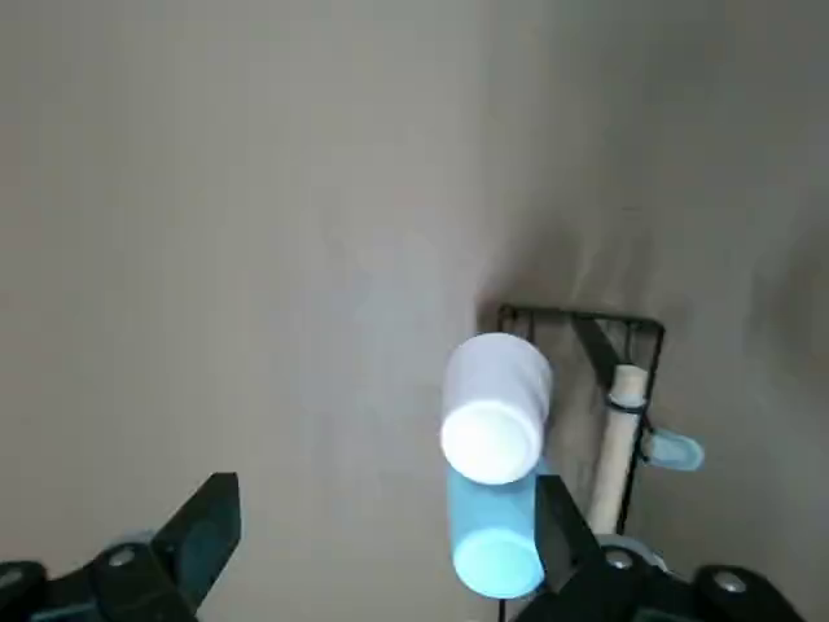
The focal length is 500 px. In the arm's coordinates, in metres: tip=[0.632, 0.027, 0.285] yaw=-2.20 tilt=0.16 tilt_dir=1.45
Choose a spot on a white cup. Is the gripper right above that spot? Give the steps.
White cup: at (496, 401)
Where the gripper would land: (457, 310)
Gap right in the picture ≈ 0.033 m
Gap up in the picture ≈ -0.018 m
Picture right, in the arm's axes = (cos(yaw), sin(yaw)) = (cos(-2.20), sin(-2.20)) = (-0.589, -0.808)
Picture up, in the arm's axes = (-sin(yaw), cos(yaw)) = (0.808, -0.589)
Move = gap right × picture right + gap up × picture up = 0.033 × (-0.589, -0.808) + (-0.018) × (0.808, -0.589) = (-0.034, -0.016) m
Goal = tip + move = (0.632, 0.027) + (-0.034, -0.016) = (0.598, 0.011) m
Distance to move = √((-0.034)² + (-0.016)²) = 0.038 m
Lined up (within 0.02 m)? 0.038 ≥ 0.02, so no
